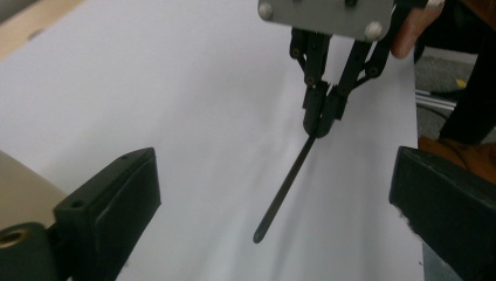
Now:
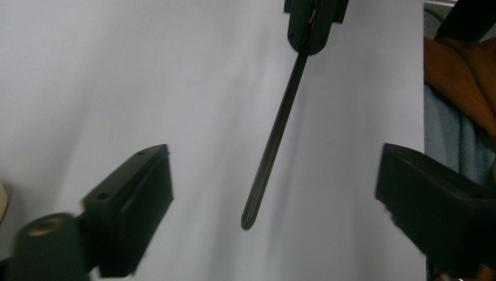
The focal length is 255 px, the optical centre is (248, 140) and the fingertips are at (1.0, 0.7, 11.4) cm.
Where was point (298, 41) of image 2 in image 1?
[310, 127]
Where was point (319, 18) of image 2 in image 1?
[325, 114]
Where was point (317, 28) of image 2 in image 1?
[323, 121]
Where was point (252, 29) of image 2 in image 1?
[280, 115]
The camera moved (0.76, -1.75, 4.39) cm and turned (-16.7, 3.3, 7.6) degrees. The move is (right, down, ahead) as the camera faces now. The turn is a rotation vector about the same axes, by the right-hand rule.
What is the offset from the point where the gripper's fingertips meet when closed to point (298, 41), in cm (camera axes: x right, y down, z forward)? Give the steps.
In image 1: (310, 127)
Lens distortion: small
Without the rotation = (310, 127) rotated by (16.7, -3.3, -7.6) degrees = (291, 42)
Disparity in x = 291 − 298 = -7 px, too small to triangulate
Estimated depth ≈ 14.0 cm
Right of the camera = (x − centre x) × depth ÷ focal length = (298 − 248) × 14.0 ÷ 255 = 2.7 cm
Down from the camera = (y − centre y) × depth ÷ focal length = (41 − 140) × 14.0 ÷ 255 = -5.4 cm
From the fingertips = (right, down, depth) − fingertips = (2.7, -5.4, 14.0) − (1.0, 0.7, 11.4) = (1.7, -6.1, 2.6) cm
Between the fingers? no
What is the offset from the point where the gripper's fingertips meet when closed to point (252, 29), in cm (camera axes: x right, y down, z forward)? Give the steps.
In image 1: (280, 115)
Lens distortion: small
Without the rotation = (280, 115) rotated by (16.7, -3.3, -7.6) degrees = (258, 33)
Disparity in x = 258 − 252 = 6 px, too small to triangulate
Estimated depth ≈ 20.8 cm
Right of the camera = (x − centre x) × depth ÷ focal length = (252 − 248) × 20.8 ÷ 255 = 0.3 cm
Down from the camera = (y − centre y) × depth ÷ focal length = (29 − 140) × 20.8 ÷ 255 = -9.1 cm
From the fingertips = (right, down, depth) − fingertips = (0.3, -9.1, 20.8) − (1.0, 0.7, 11.4) = (-0.7, -9.8, 9.4) cm
Between the fingers? no
